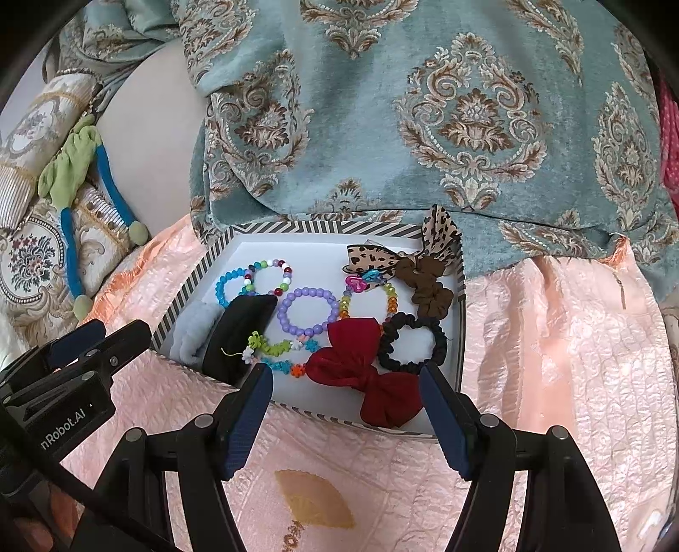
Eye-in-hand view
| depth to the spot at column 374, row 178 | 0.321 m |
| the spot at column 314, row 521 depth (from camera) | 0.146 m |
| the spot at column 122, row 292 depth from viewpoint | 0.385 m |
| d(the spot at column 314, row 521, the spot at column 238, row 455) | 0.142 m |
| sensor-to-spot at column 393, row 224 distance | 0.298 m |
